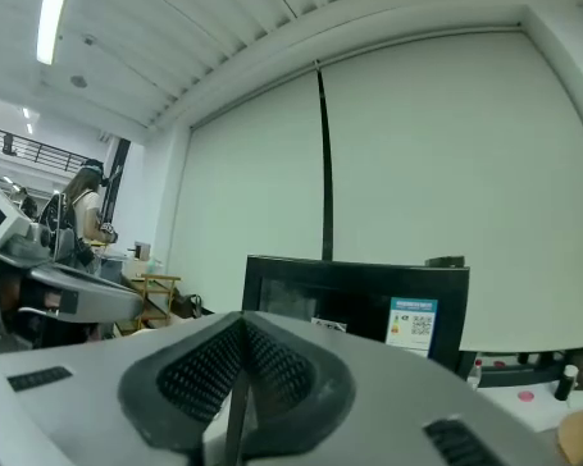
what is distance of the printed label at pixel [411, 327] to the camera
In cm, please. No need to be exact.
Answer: 25 centimetres
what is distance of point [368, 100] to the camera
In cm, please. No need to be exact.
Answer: 111 centimetres
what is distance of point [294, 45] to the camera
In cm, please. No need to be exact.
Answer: 117 centimetres
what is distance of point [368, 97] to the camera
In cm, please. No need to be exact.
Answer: 111 centimetres
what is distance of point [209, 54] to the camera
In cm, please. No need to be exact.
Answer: 132 centimetres
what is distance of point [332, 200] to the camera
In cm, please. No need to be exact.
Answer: 119 centimetres
